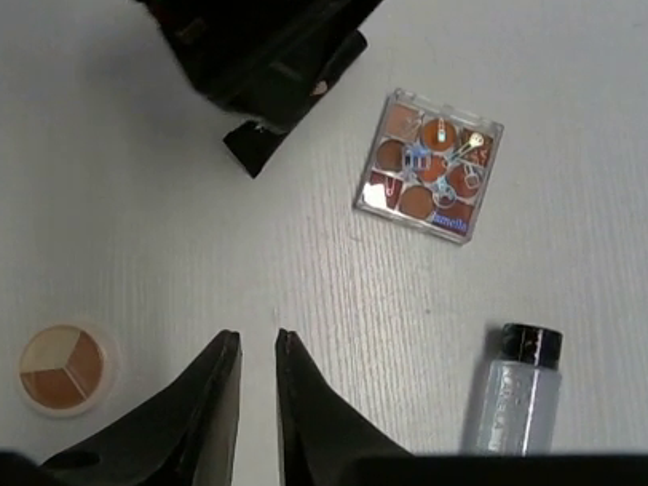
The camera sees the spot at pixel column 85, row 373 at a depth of 300 mm.
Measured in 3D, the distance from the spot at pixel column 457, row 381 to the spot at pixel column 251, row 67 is 218 mm.
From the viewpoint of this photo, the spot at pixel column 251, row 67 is 189 mm away.
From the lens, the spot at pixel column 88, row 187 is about 332 mm away.
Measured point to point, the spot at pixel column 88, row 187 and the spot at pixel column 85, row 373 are 100 mm apart.
